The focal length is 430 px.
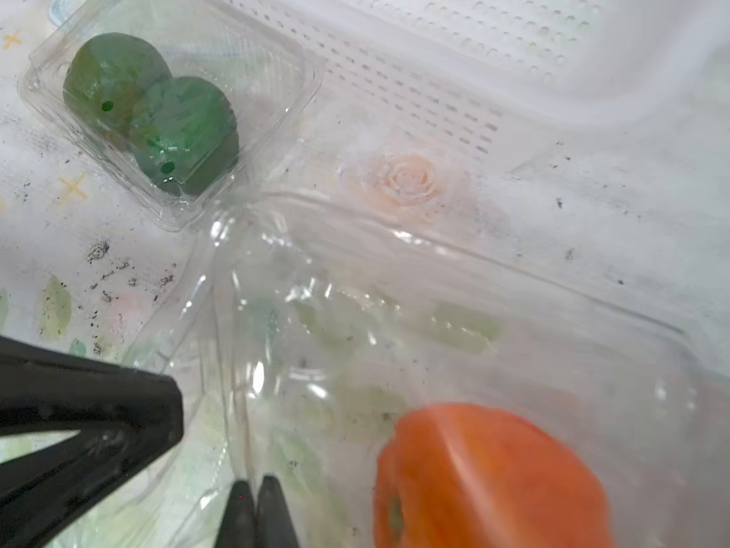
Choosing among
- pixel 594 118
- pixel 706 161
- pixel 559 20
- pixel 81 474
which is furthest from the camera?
pixel 559 20

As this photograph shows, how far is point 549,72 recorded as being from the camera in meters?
0.32

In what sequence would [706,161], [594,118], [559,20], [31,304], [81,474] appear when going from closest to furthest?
[81,474], [594,118], [31,304], [706,161], [559,20]

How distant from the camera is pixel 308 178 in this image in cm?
29.1

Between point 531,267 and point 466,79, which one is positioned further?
point 531,267

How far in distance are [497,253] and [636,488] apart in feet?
0.39

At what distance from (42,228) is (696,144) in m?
0.42

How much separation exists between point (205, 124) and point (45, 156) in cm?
16.0

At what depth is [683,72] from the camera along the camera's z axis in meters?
0.20

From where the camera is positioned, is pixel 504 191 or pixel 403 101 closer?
pixel 403 101

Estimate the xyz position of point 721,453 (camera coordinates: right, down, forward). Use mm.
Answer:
(160, 77, 259)

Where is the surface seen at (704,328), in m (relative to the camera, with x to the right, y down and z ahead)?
(0.166, 0.024, 0.277)

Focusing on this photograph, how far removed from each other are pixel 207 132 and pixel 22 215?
0.17 meters

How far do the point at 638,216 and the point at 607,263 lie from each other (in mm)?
35

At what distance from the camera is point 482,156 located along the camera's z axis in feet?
0.92

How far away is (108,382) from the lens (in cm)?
9.3

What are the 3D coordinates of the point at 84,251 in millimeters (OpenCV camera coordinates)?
(-193, -14, 264)

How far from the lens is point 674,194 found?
300 mm

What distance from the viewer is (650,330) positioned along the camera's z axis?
10.81 inches

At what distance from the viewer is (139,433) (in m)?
0.10

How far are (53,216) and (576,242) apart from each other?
34.1cm

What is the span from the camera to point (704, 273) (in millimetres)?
287

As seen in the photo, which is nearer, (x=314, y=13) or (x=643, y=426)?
(x=314, y=13)
